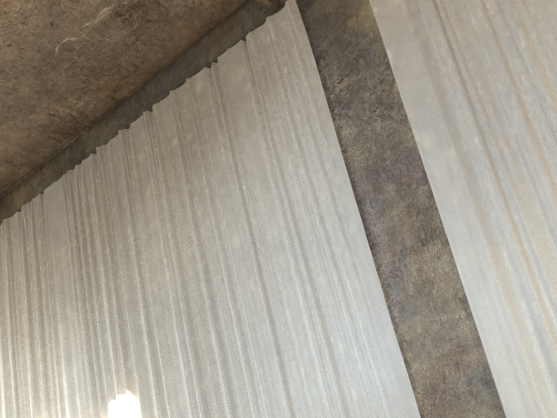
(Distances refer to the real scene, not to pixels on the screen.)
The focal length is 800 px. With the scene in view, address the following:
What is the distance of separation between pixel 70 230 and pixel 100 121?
1.98 metres

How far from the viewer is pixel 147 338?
11.3m

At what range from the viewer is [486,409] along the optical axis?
8232mm

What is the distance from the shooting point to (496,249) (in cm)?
851

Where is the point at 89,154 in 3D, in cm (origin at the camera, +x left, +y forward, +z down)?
(326, 1370, -93)

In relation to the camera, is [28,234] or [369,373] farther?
[28,234]

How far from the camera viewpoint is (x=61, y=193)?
44.8 ft

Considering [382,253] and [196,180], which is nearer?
[382,253]

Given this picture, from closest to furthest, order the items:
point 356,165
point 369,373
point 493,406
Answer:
point 493,406
point 369,373
point 356,165

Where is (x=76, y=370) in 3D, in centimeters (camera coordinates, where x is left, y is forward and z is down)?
(315, 1216, 252)

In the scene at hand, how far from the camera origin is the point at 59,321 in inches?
502

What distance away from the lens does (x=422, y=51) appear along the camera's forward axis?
383 inches

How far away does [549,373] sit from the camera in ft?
25.8

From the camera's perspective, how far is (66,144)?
46.4ft

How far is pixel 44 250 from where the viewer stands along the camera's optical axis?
13.5 meters

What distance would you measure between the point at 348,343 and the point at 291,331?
0.87 meters

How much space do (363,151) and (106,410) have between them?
211 inches

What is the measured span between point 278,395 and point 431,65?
433 centimetres

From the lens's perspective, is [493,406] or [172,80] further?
[172,80]

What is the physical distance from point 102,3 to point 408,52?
14.8 ft

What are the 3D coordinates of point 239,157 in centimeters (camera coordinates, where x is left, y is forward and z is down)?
(55, 1114, -70)

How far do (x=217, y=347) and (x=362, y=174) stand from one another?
2943mm

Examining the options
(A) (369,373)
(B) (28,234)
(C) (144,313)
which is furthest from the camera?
(B) (28,234)
